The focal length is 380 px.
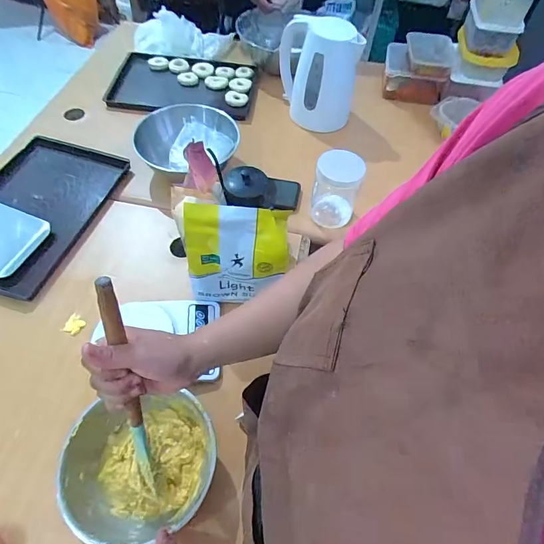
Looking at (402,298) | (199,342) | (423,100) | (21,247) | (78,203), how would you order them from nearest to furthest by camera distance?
(402,298) < (199,342) < (21,247) < (78,203) < (423,100)

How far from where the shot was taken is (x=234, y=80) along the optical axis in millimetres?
1034

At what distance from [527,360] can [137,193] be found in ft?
2.613

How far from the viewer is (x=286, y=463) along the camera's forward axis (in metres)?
0.260

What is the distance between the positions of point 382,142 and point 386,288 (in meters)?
0.845

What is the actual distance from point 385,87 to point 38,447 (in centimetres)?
117.0

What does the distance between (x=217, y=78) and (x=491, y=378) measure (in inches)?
42.69

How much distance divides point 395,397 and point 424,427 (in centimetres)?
2.0

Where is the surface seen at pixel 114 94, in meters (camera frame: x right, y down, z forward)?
(-0.406, -0.457, 0.984)

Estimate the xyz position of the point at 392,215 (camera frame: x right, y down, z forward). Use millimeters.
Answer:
(78, -36, 248)

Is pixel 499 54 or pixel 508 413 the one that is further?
pixel 499 54

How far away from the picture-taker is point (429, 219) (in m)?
0.219

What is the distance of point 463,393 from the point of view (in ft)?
0.578

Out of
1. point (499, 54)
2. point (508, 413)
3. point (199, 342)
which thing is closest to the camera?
point (508, 413)

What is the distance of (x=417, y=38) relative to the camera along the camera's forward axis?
105.9 cm

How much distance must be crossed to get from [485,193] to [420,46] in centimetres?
109.6

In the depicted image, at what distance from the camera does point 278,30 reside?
1.131 metres

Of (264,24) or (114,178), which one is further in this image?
(264,24)

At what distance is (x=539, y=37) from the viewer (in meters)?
0.954

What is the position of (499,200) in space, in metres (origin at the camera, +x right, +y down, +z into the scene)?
(0.115, -0.036, 0.193)

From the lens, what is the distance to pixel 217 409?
587 mm

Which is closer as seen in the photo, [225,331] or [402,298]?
[402,298]

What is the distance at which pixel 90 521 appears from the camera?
460 millimetres
